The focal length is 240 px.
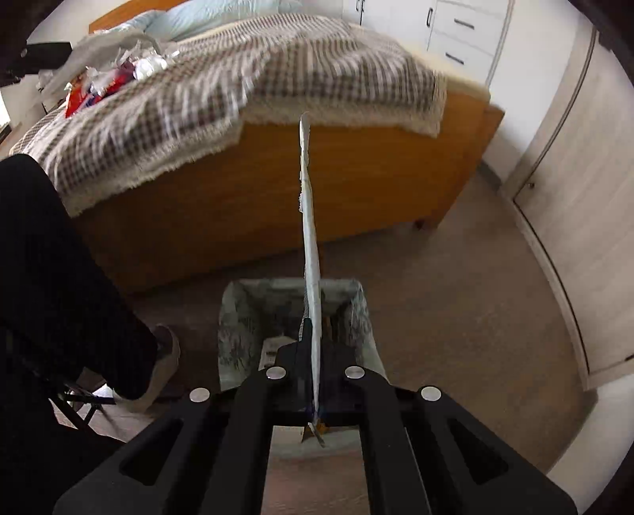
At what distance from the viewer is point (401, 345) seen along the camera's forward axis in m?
0.516

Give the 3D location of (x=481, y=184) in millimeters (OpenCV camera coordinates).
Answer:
(694, -328, 811)

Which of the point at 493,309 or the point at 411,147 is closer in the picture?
the point at 411,147

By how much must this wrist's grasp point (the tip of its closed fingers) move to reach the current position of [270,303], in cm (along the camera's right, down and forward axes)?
(-8.2, 3.5, 29.7)

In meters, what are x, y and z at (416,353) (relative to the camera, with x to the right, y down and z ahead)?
(0.233, 0.211, 0.505)

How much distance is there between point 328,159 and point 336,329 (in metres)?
0.299

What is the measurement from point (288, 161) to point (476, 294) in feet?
1.965

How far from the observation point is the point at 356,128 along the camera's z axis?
0.306m

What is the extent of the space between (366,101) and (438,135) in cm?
17.5

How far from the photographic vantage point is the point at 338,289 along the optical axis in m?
0.357

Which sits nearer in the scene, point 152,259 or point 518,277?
point 152,259

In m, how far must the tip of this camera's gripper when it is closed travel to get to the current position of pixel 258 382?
0.059

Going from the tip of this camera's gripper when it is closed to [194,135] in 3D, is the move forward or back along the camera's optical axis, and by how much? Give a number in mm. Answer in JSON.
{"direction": "forward", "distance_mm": 93}

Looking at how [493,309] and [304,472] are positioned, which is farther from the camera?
[493,309]

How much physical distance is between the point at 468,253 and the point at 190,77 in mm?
792

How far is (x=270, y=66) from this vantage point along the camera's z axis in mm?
209

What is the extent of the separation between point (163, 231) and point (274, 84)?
29.7 cm

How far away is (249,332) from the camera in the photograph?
0.402m

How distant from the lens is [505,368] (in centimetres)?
46.9

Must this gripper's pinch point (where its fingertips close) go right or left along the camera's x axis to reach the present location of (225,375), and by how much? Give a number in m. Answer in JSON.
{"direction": "left", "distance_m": 0.124}

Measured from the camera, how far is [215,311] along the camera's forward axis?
54.1 cm

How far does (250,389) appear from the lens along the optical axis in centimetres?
7.0

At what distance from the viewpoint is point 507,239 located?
2.223ft

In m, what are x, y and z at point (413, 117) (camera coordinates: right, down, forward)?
(0.147, -0.219, 0.299)

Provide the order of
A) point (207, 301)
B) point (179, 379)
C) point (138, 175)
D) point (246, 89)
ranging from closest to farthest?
point (246, 89) → point (138, 175) → point (179, 379) → point (207, 301)

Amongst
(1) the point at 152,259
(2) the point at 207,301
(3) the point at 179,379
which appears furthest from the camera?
(2) the point at 207,301

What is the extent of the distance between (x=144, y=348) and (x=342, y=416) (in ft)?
1.419
